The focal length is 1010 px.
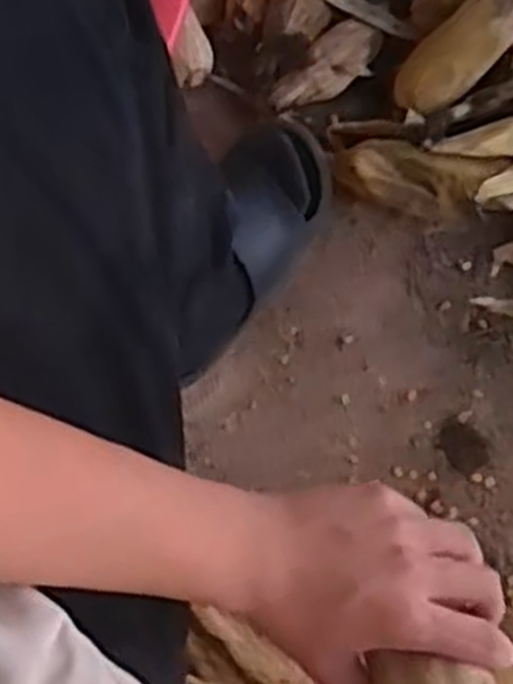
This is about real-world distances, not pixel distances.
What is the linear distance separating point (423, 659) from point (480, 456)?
1.753 ft

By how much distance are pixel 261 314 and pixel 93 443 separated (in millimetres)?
605

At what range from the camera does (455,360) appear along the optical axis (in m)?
1.015

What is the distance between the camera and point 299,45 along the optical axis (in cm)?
104.2

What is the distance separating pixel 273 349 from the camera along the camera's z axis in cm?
102.2

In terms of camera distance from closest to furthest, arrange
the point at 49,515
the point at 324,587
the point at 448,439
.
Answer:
the point at 49,515
the point at 324,587
the point at 448,439

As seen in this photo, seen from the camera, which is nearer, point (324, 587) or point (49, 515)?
point (49, 515)

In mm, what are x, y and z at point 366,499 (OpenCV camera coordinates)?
(54, 77, 501)

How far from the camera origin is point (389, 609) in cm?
47.3

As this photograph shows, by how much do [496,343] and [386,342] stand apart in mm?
111

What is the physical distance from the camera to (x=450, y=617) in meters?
0.475

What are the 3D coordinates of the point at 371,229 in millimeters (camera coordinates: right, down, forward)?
(120, -118, 1048)

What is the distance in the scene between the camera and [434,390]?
3.302ft

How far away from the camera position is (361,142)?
3.362ft

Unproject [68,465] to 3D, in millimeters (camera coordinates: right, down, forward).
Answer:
(-78, 51, 420)

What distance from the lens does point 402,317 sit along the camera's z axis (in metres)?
1.026

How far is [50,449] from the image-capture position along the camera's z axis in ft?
1.361

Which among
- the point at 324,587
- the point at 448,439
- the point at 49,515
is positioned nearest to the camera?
the point at 49,515

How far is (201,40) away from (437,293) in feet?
1.174

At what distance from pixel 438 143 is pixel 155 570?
640mm

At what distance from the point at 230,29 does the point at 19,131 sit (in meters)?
0.629
